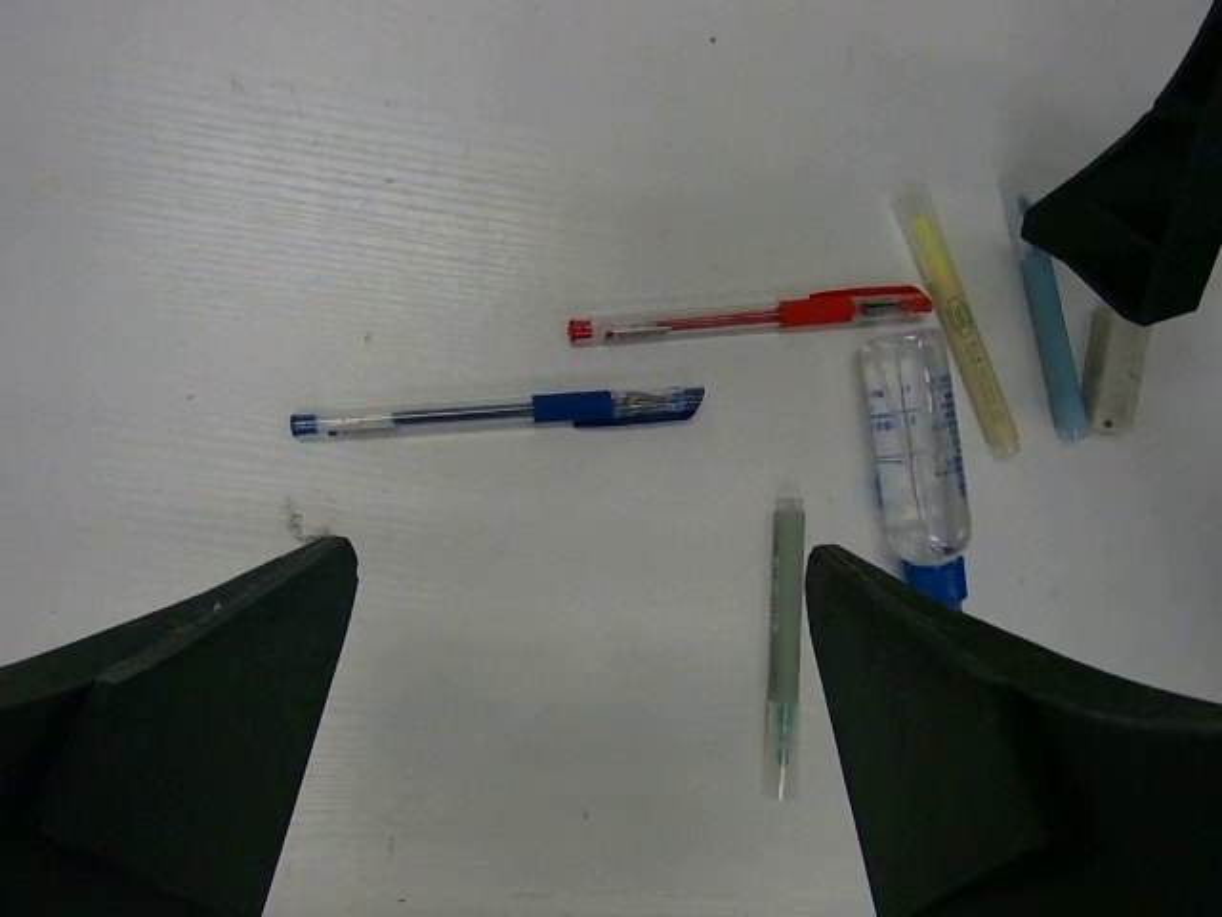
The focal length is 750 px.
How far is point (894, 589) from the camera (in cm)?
11.5
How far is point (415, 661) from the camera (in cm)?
27.1
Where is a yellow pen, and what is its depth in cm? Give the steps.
Position in the image: (913, 205)
Edge pixels: (907, 188), (1006, 455)
Size in the image = √((1006 − 907)² + (455 − 188)²) = 285 px
True size ≈ 12.0 cm
Depth = focal length × true size / size in the image = 750 × 12.0 / 285 = 31.6 cm
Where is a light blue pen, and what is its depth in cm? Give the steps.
Position in the image: (1062, 386)
Edge pixels: (1017, 184), (1075, 441)
Size in the image = √((1075 − 1017)² + (441 − 184)²) = 263 px
True size ≈ 11.3 cm
Depth = focal length × true size / size in the image = 750 × 11.3 / 263 = 32.2 cm
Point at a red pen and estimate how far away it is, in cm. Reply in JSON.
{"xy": [867, 304], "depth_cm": 29.7}
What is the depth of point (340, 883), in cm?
26.8
